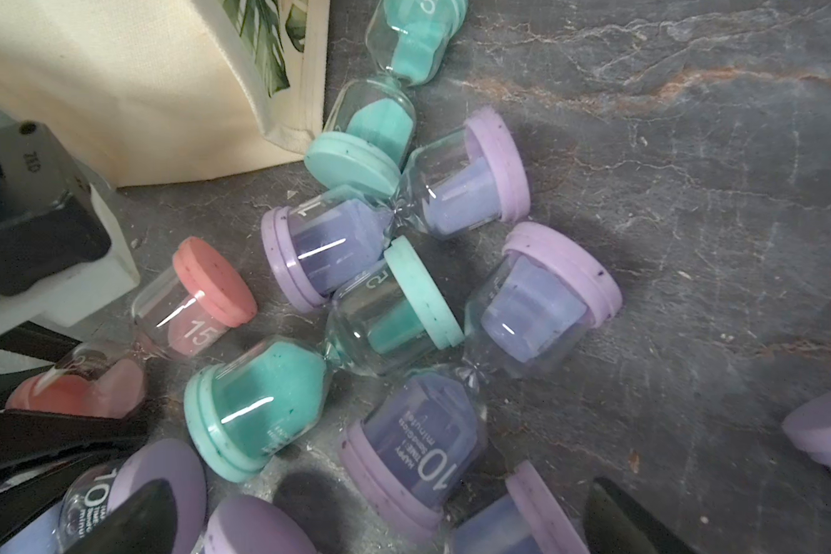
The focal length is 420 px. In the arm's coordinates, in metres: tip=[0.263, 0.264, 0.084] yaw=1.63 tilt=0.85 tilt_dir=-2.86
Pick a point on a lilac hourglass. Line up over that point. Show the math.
Lilac hourglass: at (415, 438)
Spot straight below the gripper: (412, 496)
Offset right in the image: about 0.001 m
Offset up in the image: about 0.015 m
Image right, in the arm's axes = (cos(yaw), sin(yaw)) = (cos(1.63), sin(1.63)) = (-0.059, 0.998)
Image up, in the arm's axes = (-sin(yaw), cos(yaw)) = (-0.998, -0.059)
Move = offset right * image right + offset up * image up = 0.001 * (-0.059, 0.998) + 0.015 * (-0.998, -0.059) = (-0.015, 0.000) m
Target = tip + move = (0.263, 0.264) + (-0.015, 0.000) = (0.248, 0.264) m
Length of the move = sqrt((-0.015)^2 + 0.000^2) = 0.015 m
Already lined up (within 0.02 m)? 0.015 < 0.02, so yes
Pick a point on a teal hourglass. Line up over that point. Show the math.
Teal hourglass: at (258, 404)
Spot straight below the gripper: (412, 496)
Offset right in the image: about -0.056 m
Offset up in the image: about 0.025 m
Image right, in the arm's axes = (cos(yaw), sin(yaw)) = (cos(1.63), sin(1.63)) = (-0.059, 0.998)
Image up, in the arm's axes = (-sin(yaw), cos(yaw)) = (-0.998, -0.059)
Move = offset right * image right + offset up * image up = -0.056 * (-0.059, 0.998) + 0.025 * (-0.998, -0.059) = (-0.022, -0.057) m
Target = tip + move = (0.263, 0.264) + (-0.022, -0.057) = (0.241, 0.207) m
Length of the move = sqrt((-0.022)^2 + (-0.057)^2) = 0.061 m
Already lined up (within 0.02 m)? 0.061 >= 0.02, so no
